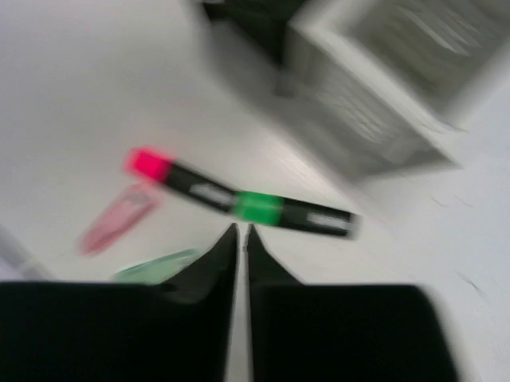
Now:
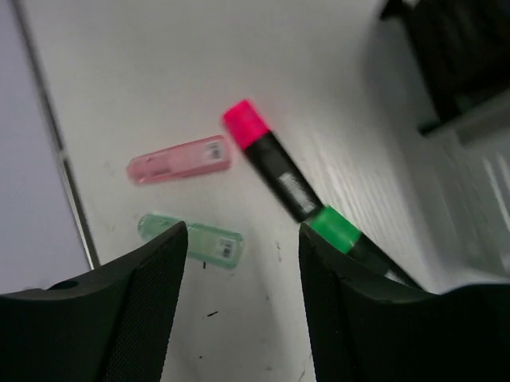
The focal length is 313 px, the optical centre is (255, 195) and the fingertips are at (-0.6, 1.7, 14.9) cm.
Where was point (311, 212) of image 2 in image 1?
[230, 201]
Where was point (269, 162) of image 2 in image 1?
[182, 184]
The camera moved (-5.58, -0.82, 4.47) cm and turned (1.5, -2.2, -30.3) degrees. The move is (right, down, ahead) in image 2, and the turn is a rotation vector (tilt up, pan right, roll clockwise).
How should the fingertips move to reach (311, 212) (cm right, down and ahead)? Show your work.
Same point in image 1: (230, 201)
Lens distortion: small
Without the rotation = (230, 201) rotated by (-1.5, 2.2, 30.3) degrees = (240, 198)
Shift in x = 240 - 311 = -71 px
Pixels from centre = 240 - 255 = -15 px
Depth = (focal length * move right - pixels from centre * move ahead) / shift = (313 * (-5.58) - (-15) * 4.47) / (-71) = (-1746.54 - (-67.05)) / (-71) = -1679.49 / (-71) = 23.7 cm
Right of the camera = (x - centre x) * depth / focal length = (311 - 255) * 23.7 / 313 = 4.2 cm
Down from the camera = (y - centre y) * depth / focal length = (212 - 195) * 23.7 / 313 = 1.3 cm
From the fingertips = (right, down, depth) - fingertips = (4.2, 1.3, 23.7) - (-0.6, 1.7, 14.9) = (4.8, -0.4, 8.8) cm
Would the fingertips close on that exact spot? no
